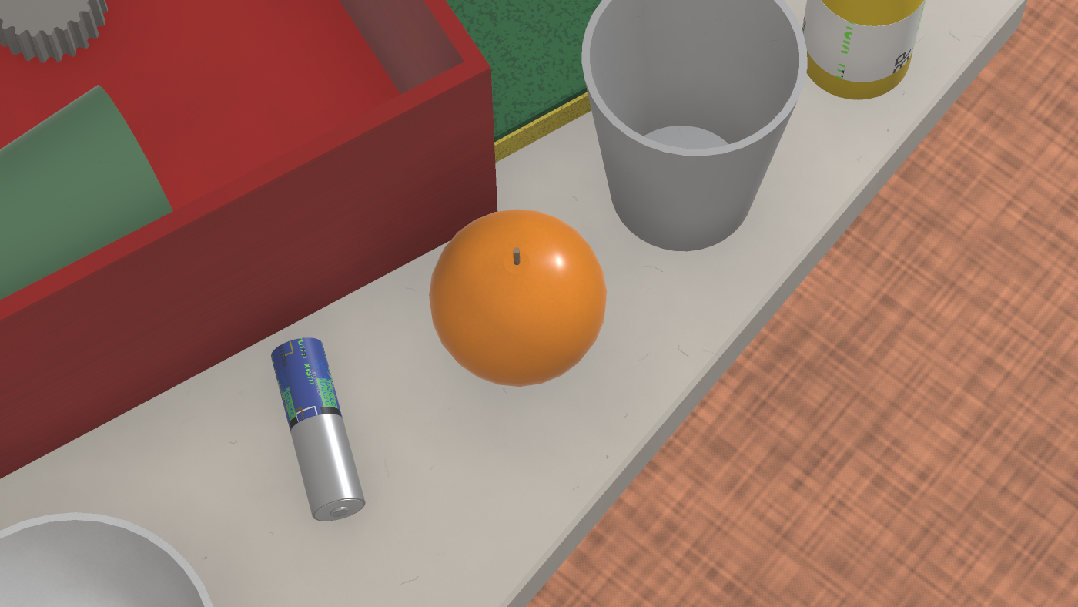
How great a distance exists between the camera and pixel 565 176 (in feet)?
3.434

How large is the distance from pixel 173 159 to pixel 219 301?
0.103 m

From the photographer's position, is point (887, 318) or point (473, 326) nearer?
point (473, 326)

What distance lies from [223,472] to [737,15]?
10.53 inches

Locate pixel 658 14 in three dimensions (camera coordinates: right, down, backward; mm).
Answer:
(46, -112, -986)

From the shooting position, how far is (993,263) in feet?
5.760

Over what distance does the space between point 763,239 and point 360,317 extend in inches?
6.56

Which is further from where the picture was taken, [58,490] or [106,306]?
[58,490]

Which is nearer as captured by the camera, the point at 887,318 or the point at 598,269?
the point at 598,269

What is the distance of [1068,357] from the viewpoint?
1725mm

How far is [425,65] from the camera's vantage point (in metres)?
0.993

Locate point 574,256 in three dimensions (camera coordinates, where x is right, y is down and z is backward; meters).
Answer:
(0.013, -0.018, -0.967)

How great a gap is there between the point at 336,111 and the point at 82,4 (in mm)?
114

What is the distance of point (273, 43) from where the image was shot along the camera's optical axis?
107.1 centimetres

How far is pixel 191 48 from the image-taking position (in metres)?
1.070

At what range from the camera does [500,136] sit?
103.0 centimetres

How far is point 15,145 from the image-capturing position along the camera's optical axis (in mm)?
978
